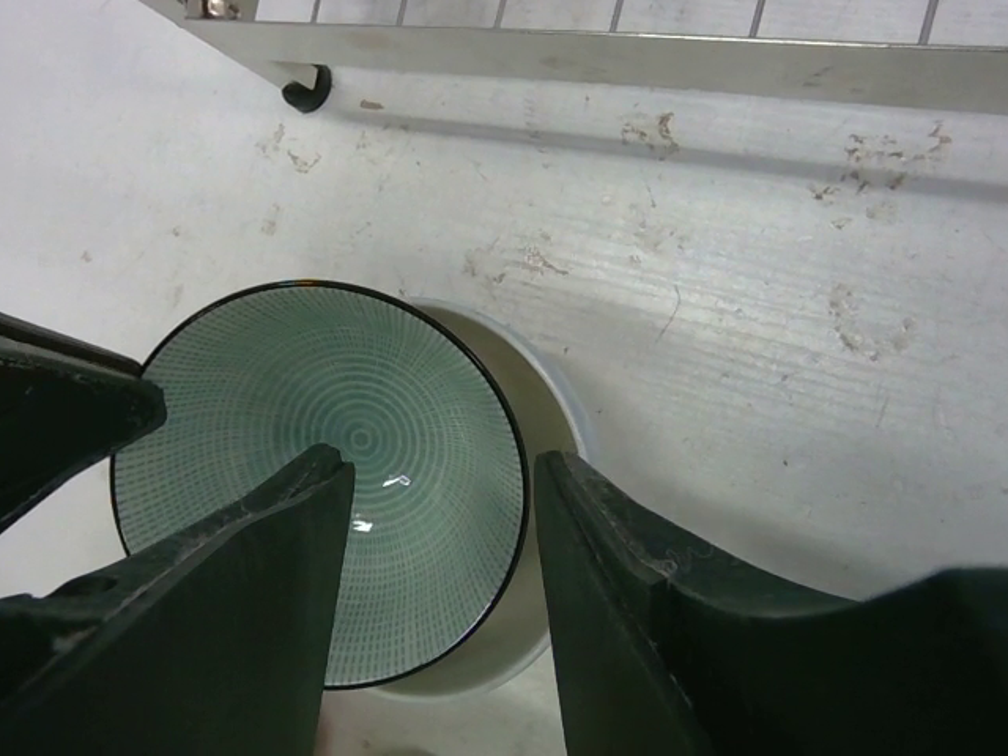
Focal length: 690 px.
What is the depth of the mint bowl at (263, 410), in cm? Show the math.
Physical size ≈ 10.9 cm
Opposite edges: (154, 350), (503, 587)
Size in pixels = √((503 − 154)² + (587 − 350)²) = 422 px
Distance from the camera = focal length × physical size ÷ size in pixels = 690 × 10.9 ÷ 422 = 17.8 cm
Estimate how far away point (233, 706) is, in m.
0.074
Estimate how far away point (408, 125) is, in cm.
28.2
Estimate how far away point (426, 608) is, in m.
0.187
